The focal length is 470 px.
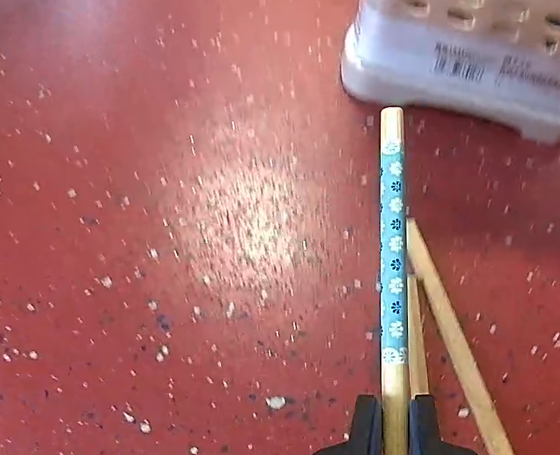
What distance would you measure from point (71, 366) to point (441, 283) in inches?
6.55

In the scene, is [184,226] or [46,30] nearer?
[184,226]

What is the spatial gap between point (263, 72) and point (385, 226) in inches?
7.47

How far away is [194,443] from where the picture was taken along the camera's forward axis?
16.0 cm

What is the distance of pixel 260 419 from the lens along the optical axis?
0.17m

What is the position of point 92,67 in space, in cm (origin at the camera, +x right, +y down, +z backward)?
(-13.4, -11.1, -29.4)

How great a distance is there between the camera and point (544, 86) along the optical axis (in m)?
0.21

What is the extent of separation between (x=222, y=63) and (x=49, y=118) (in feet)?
0.38

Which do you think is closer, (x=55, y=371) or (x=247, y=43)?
(x=55, y=371)

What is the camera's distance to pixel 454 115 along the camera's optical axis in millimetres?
273

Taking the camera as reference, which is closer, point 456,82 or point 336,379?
point 336,379

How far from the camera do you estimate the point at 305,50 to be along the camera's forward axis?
1.008 feet

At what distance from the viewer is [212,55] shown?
0.987ft

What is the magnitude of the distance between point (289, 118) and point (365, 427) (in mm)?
198

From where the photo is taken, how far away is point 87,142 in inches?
9.90

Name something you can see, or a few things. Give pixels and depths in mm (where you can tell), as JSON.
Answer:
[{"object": "white utensil holder", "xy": [499, 36], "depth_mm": 197}, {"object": "blue flowered band", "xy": [391, 256]}]

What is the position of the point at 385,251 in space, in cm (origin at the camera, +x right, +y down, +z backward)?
(2.9, 0.7, -12.9)

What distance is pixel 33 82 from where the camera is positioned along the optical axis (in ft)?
0.95
